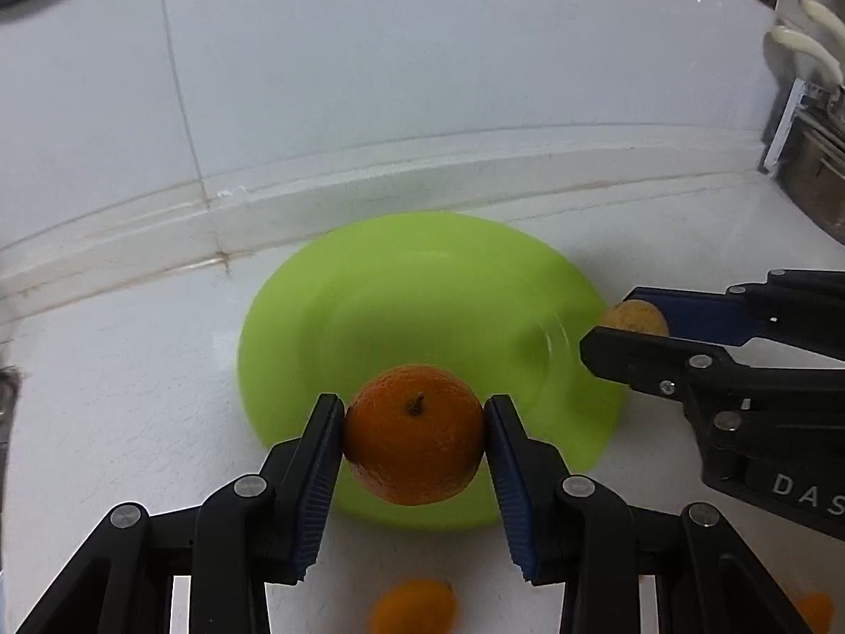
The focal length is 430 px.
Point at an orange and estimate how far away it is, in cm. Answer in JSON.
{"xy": [416, 422], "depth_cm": 9.9}
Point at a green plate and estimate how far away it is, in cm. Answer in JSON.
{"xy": [467, 296], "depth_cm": 27.4}
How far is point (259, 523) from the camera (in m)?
0.069
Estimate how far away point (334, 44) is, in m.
0.241
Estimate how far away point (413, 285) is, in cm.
27.9
